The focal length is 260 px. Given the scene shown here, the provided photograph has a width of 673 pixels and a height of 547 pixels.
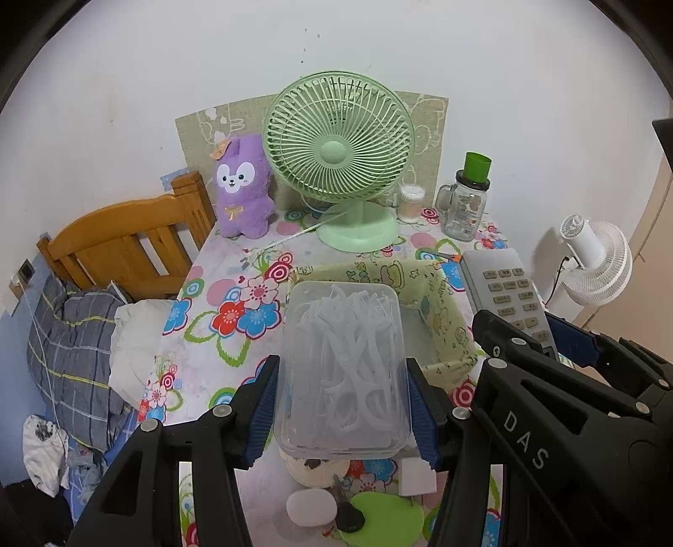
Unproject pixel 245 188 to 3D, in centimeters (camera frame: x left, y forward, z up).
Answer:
(19.0, 46.3, 21.3)

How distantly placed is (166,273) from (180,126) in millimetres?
498

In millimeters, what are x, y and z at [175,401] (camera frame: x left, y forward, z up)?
(240, 299, -157)

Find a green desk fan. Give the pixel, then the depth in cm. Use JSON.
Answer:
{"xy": [338, 155], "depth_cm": 30.7}

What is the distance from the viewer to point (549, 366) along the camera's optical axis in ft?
0.218

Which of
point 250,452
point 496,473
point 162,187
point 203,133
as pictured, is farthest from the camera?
point 162,187

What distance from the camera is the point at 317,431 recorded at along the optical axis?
0.094 meters

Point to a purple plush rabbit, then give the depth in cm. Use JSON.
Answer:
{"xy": [243, 185], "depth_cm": 46.1}

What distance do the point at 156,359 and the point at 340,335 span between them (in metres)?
0.390

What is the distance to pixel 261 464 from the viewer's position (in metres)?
0.252

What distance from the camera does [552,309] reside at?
1018mm

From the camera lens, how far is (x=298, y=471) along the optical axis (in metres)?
0.243

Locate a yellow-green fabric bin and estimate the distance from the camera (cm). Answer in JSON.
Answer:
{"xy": [441, 311], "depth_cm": 30.7}

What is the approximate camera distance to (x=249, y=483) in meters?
0.234

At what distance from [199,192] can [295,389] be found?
583mm

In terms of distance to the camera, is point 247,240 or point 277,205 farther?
point 277,205

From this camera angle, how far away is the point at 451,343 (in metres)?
0.282

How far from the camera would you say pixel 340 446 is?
0.090 m

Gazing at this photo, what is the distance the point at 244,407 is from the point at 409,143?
358 millimetres

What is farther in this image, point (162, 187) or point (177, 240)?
point (177, 240)

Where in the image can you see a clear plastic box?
[342,370]
